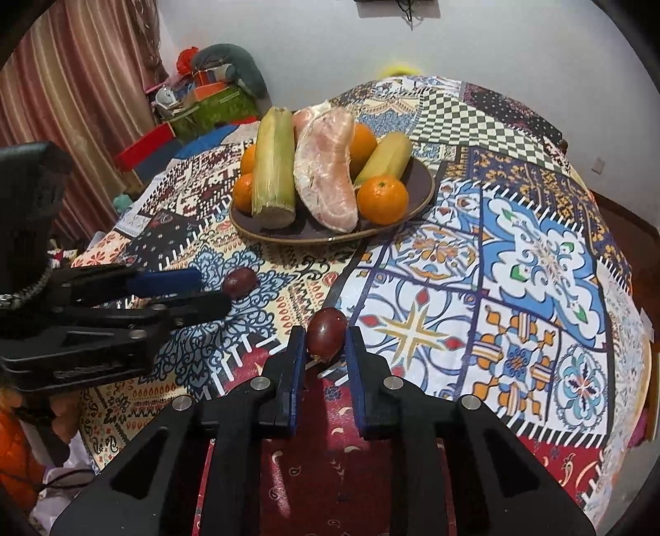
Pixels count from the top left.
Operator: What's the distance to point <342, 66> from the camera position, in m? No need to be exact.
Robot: around 1.07 meters
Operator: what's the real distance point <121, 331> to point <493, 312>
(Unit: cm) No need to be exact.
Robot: around 18 centimeters
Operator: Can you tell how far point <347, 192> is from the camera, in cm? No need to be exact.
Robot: around 18 centimeters
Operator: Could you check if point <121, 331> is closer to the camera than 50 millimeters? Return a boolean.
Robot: false
